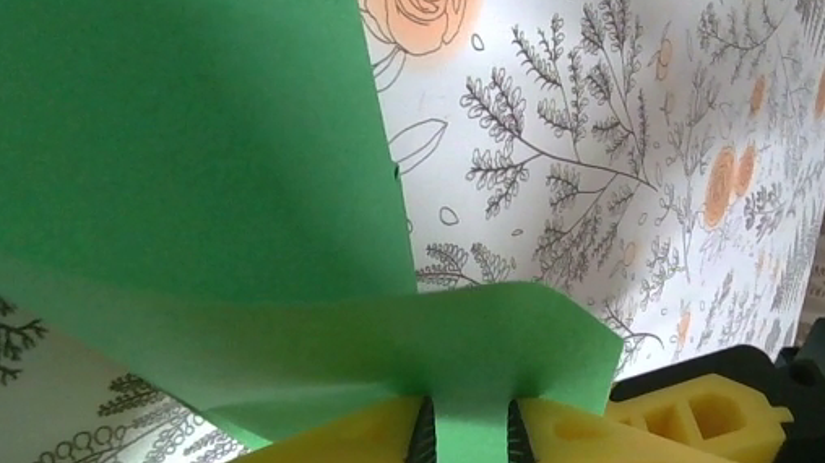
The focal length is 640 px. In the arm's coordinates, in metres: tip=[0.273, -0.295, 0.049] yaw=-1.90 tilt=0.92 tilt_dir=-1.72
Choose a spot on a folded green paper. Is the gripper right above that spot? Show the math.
Folded green paper: at (129, 47)
Where the gripper would land: (472, 425)
Offset right in the picture ≈ -0.028 m
Offset up in the picture ≈ 0.056 m
Picture right, in the arm's axes = (cos(yaw), sin(yaw)) = (cos(-1.90), sin(-1.90)) = (-0.323, -0.946)
Picture up, in the arm's axes = (-sin(yaw), cos(yaw)) = (0.946, -0.323)
Move = offset right · picture right + offset up · picture up = -0.028 · (-0.323, -0.946) + 0.056 · (0.946, -0.323) = (0.062, 0.008) m
New position = tip + move = (0.273, -0.295) + (0.062, 0.008) = (0.335, -0.287) m
Length of the move = √(0.062² + 0.008²) = 0.063 m
Lined up (within 0.02 m)? 0.063 ≥ 0.02, so no
